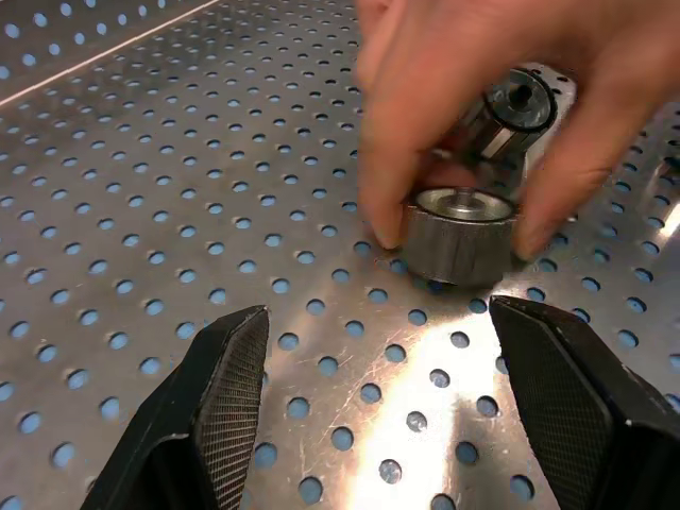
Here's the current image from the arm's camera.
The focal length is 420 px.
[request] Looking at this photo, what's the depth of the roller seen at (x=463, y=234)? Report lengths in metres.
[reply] 0.140
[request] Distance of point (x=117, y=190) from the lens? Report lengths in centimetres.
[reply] 20.1
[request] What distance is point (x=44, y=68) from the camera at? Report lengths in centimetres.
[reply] 26.1
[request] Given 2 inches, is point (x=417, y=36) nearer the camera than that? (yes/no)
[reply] no
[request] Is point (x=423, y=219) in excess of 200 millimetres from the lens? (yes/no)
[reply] no
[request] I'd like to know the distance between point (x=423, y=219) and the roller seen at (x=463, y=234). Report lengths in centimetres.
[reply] 1.5
